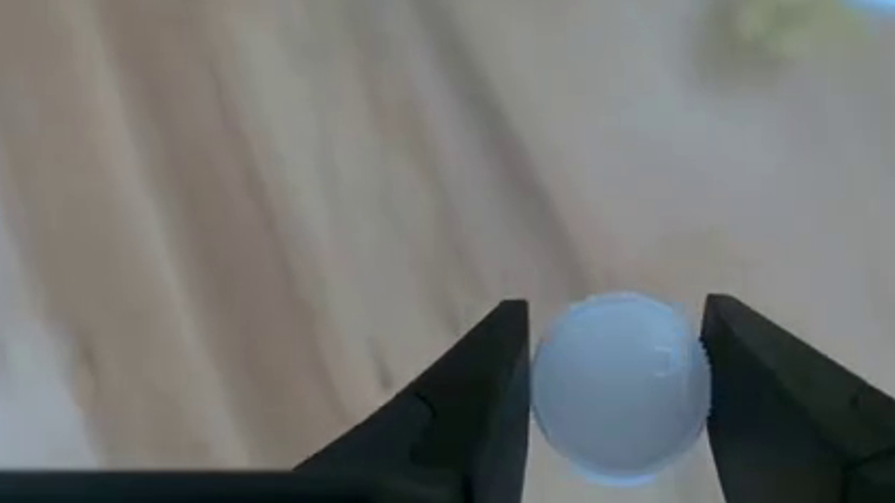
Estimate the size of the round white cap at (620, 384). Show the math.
True span ~ 2.6 cm
Endpoints: (549, 442), (691, 328)
Span in the image = sqrt((691 - 549)**2 + (442 - 328)**2) = 182 px
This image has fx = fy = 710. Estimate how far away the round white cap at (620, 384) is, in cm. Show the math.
Distance = focal length * true span / span in the image = 710 * 2.6 / 182 = 10.1 cm
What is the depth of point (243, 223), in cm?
21.3
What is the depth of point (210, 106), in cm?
21.2
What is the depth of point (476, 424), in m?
0.070
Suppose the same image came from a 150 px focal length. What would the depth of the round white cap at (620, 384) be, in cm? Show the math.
Distance = focal length * true span / span in the image = 150 * 2.6 / 182 = 2.1 cm
